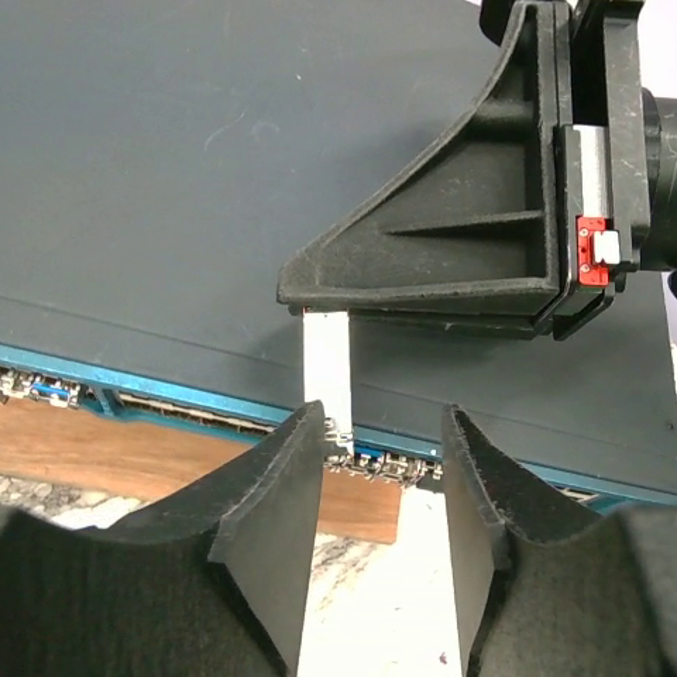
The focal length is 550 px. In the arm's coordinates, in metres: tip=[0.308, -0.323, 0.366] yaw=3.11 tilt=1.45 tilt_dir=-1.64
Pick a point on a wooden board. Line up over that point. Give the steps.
Wooden board: at (31, 440)
Spot straight below the gripper: (348, 475)
Gap right in the image: about -0.203 m
Gap up in the image: about 0.106 m
Image right, in the arm's axes = (cos(yaw), sin(yaw)) = (cos(3.11), sin(3.11)) = (-1.000, 0.032)
Image up, in the arm's axes = (-sin(yaw), cos(yaw)) = (-0.032, -1.000)
Move = gap right * image right + gap up * image up = -0.203 * (-1.000, 0.032) + 0.106 * (-0.032, -1.000) = (0.200, -0.112) m
New position = tip + move = (0.308, -0.323) + (0.200, -0.112) = (0.508, -0.435) m
Distance to move = sqrt(0.200^2 + (-0.112)^2) = 0.229 m
Already lined up (within 0.02 m)? 0.229 >= 0.02, so no
